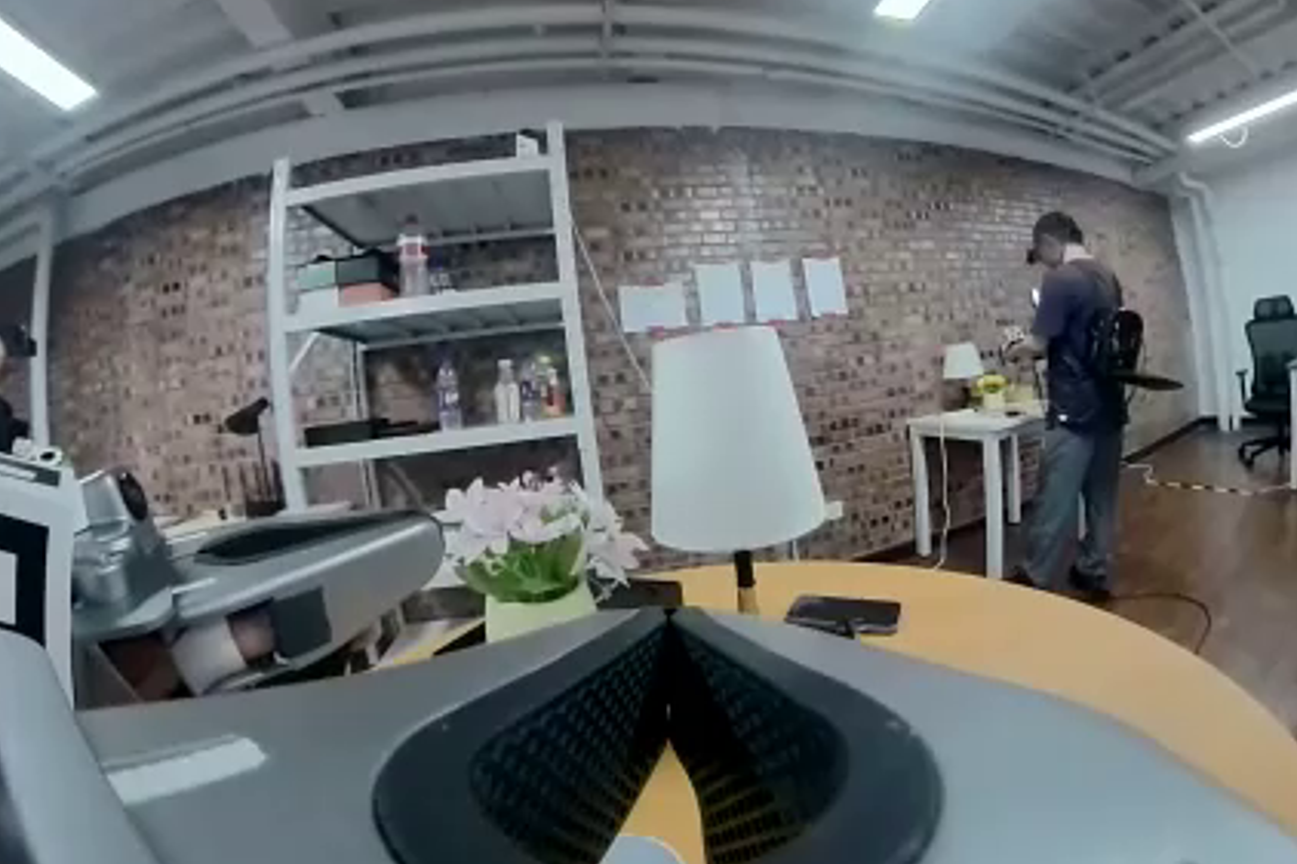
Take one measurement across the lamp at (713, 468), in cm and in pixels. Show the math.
Physical size: about 13.0 cm
Opposite edges: (653, 468), (812, 468)
Size in pixels = 812 - 653 = 159 px
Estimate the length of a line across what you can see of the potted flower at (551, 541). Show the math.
Physical size: about 17.1 cm
Opposite edges: (456, 569), (619, 522)
Size in pixels = sqrt((619 - 456)^2 + (569 - 522)^2) = 170 px
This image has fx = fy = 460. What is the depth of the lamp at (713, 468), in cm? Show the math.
Distance from the camera = focal length * physical size / size in pixels = 460 * 13.0 / 159 = 37.6 cm
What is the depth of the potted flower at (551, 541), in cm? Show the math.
Distance from the camera = focal length * physical size / size in pixels = 460 * 17.1 / 170 = 46.3 cm
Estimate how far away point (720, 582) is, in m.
0.74
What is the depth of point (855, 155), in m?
2.30
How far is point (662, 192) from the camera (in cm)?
207.6
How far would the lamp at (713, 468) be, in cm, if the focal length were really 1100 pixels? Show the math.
Distance from the camera = focal length * physical size / size in pixels = 1100 * 13.0 / 159 = 89.9 cm
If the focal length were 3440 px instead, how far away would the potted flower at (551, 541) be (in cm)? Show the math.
Distance from the camera = focal length * physical size / size in pixels = 3440 * 17.1 / 170 = 346.0 cm
